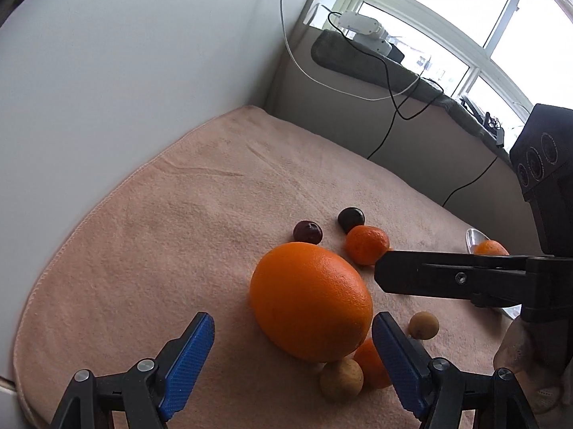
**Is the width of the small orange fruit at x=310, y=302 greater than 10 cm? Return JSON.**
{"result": false}

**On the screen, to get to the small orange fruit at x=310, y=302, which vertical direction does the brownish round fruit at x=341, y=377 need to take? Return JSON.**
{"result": "up"}

